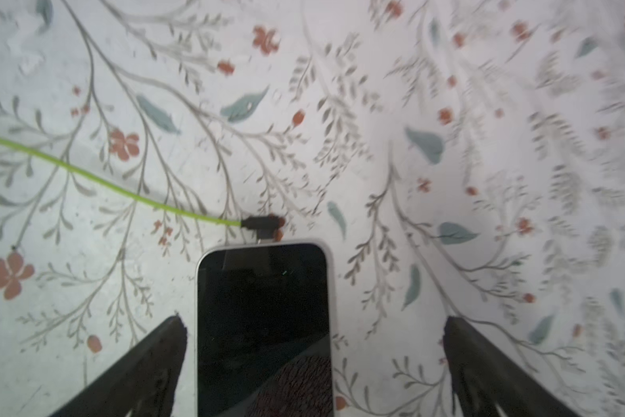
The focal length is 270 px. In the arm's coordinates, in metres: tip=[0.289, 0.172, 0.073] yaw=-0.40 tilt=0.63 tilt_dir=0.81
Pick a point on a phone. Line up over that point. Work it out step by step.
Phone: at (262, 328)
Where the gripper would land: (292, 291)
Offset right in the image ~ -0.016 m
Offset up in the image ~ -0.019 m
Image right, in the arm's axes = (cos(yaw), sin(yaw)) = (cos(-0.40), sin(-0.40)) = (0.921, -0.389)
Image up, in the arm's axes = (-sin(yaw), cos(yaw)) = (0.389, 0.921)
Move = offset right * image right + offset up * image up = -0.016 * (0.921, -0.389) + (-0.019) * (0.389, 0.921) = (-0.022, -0.011) m
New position = tip + move = (0.289, 0.172) + (-0.022, -0.011) = (0.267, 0.161) m
Length of the move = sqrt((-0.022)**2 + (-0.011)**2) = 0.025 m
Lined up to begin with (within 0.02 m)? 0.025 >= 0.02, so no
